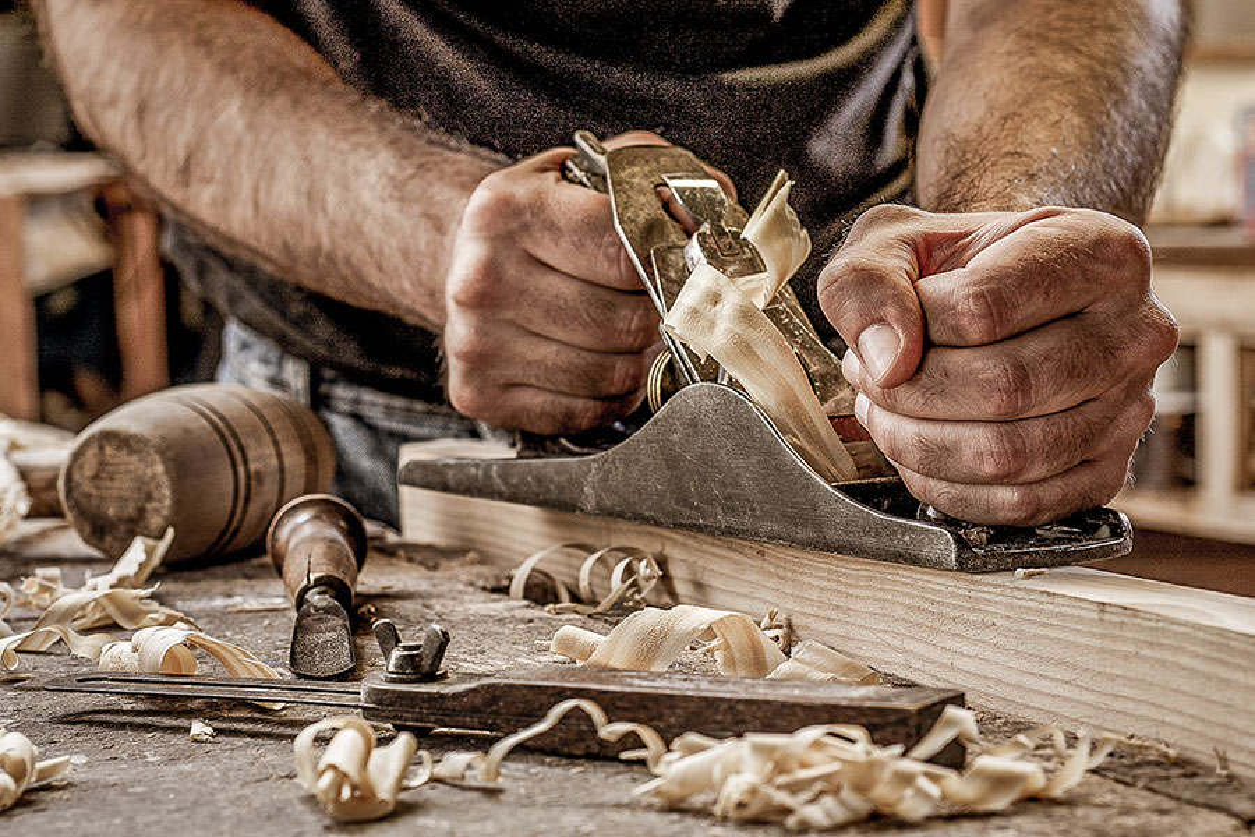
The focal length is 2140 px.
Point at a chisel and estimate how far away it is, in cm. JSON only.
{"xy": [320, 579], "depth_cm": 69.9}
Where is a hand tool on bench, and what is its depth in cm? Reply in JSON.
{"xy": [540, 689], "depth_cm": 55.5}
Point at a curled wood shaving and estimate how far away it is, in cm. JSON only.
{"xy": [720, 641], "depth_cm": 63.8}
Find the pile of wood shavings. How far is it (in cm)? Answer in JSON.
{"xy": [859, 773], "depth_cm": 50.4}
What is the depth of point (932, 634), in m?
0.623
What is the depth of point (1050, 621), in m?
0.586
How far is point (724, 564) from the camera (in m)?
0.717
